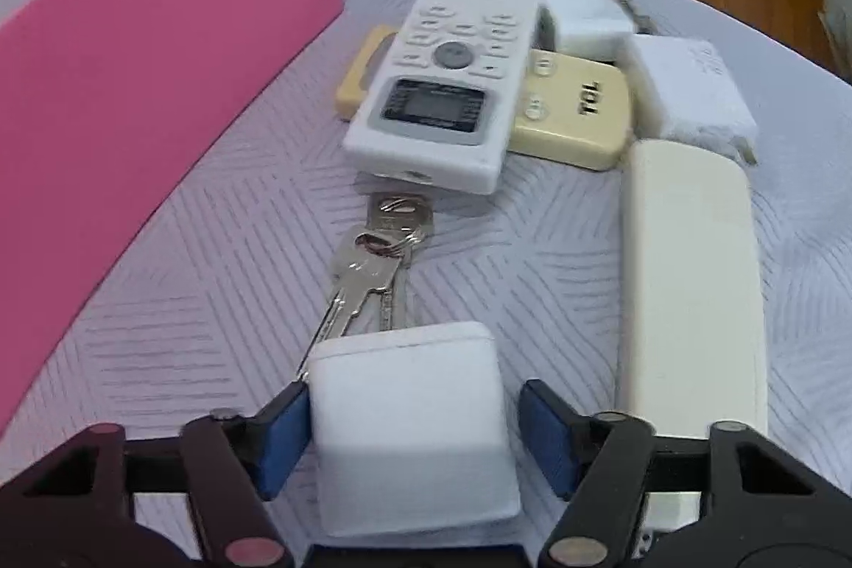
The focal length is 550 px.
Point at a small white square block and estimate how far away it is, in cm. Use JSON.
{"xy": [411, 424], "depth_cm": 12.4}
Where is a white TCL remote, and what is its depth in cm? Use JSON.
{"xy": [444, 93], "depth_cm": 19.4}
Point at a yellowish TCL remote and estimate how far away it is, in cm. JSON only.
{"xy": [576, 107], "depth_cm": 21.0}
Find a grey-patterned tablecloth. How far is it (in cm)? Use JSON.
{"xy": [186, 277], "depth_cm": 19.6}
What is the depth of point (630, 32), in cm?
22.3
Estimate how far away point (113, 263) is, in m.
0.20
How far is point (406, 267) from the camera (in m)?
0.19
